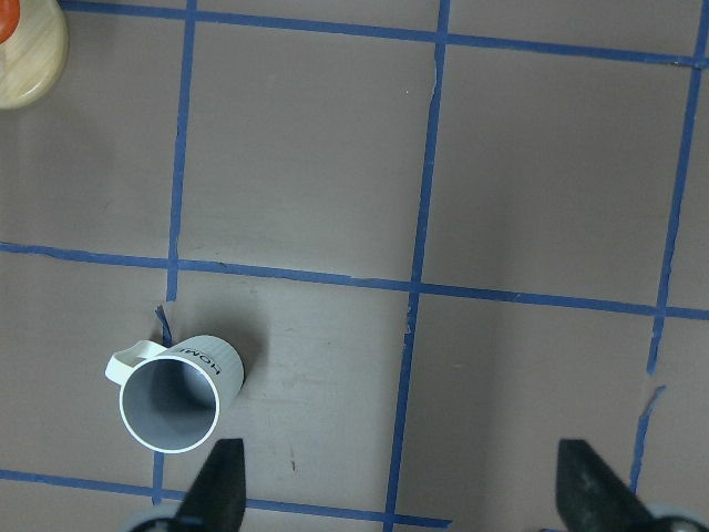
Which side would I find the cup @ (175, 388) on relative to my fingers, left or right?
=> left
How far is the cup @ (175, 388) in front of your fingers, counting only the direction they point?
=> about 33.9 cm
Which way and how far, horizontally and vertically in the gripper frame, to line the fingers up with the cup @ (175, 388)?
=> 19.6 cm left; 10.1 cm down
